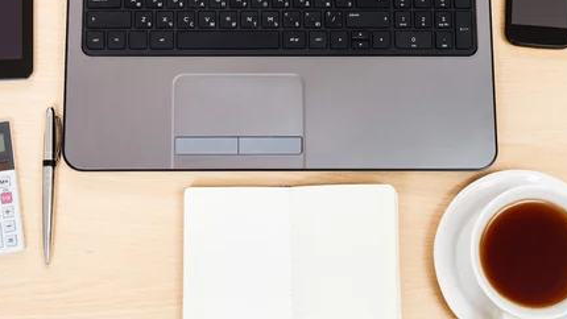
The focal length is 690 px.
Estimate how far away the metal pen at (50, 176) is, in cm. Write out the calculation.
Edge pixels: (54, 108), (44, 262)
Real size parallel to the image plane ≈ 15.3 cm
Size in the image = √((54 − 44)² + (262 − 108)²) = 154 px
Distance from the camera = focal length × real size / size in the image = 690 × 15.3 / 154 = 68.6 cm
